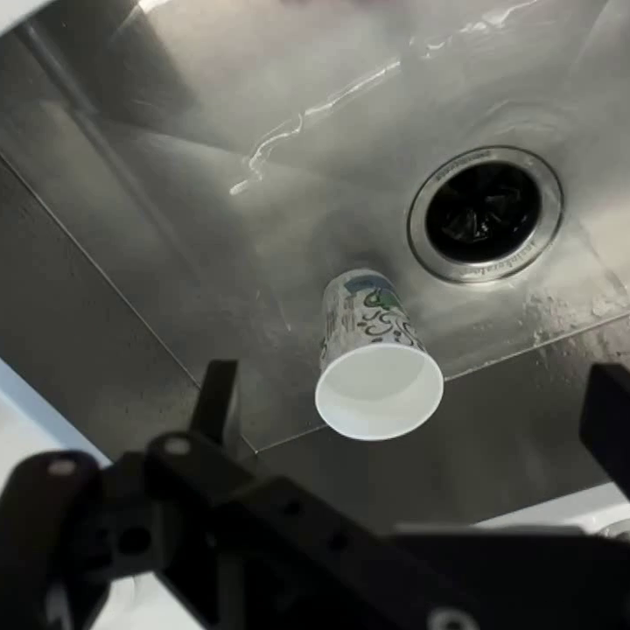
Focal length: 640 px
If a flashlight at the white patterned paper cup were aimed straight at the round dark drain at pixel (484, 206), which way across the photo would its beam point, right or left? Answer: Right
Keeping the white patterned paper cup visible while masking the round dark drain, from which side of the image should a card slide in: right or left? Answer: Right
